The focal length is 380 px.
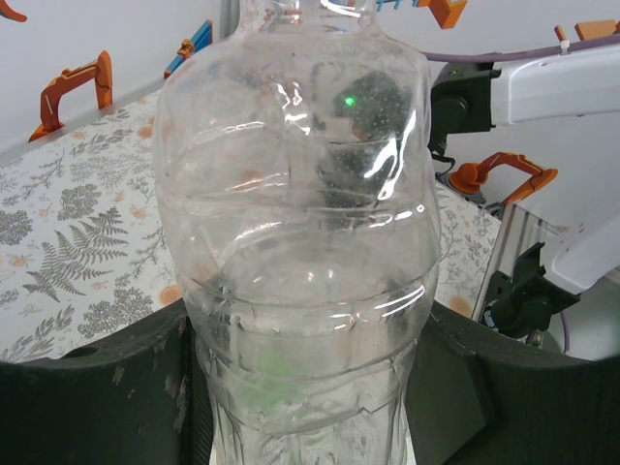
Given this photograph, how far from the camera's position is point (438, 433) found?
0.09 meters

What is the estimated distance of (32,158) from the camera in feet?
1.87

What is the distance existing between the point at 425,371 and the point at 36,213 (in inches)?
23.03

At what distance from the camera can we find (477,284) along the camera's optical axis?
2.085 feet

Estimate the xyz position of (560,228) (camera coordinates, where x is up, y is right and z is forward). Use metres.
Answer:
(0.011, 0.525, 0.776)

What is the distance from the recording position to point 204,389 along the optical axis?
10.3 cm

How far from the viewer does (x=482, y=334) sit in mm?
84

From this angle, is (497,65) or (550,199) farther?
(550,199)

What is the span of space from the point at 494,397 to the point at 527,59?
0.38 meters

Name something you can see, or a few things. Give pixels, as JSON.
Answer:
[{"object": "unlabelled bottle", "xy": [300, 272]}]

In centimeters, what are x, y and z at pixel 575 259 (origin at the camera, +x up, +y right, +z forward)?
(-3.0, 31.8, 44.4)

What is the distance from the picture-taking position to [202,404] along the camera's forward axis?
0.10 metres

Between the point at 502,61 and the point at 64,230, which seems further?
the point at 64,230

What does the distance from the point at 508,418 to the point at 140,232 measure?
0.55 meters

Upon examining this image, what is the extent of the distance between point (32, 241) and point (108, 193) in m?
0.12

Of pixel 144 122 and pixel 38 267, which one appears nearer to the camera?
pixel 38 267

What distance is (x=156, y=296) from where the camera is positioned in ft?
1.60

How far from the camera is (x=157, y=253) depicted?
525 mm
